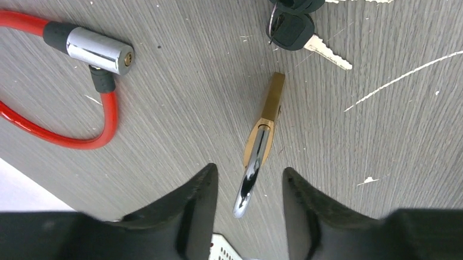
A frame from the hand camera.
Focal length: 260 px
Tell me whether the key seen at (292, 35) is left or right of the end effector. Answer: Right
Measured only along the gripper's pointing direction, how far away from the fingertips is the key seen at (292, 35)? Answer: About 2.8in
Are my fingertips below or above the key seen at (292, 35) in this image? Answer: Below
